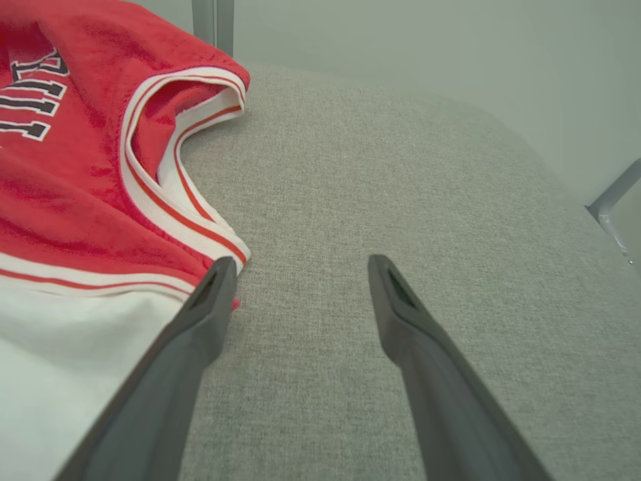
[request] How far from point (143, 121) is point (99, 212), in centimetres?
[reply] 6.5
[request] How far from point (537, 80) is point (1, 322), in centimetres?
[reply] 87.8
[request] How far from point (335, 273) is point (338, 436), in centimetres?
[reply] 7.7
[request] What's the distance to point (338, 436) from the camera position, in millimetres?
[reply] 132
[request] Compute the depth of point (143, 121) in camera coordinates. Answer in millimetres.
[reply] 181
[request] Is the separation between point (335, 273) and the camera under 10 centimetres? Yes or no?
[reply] No
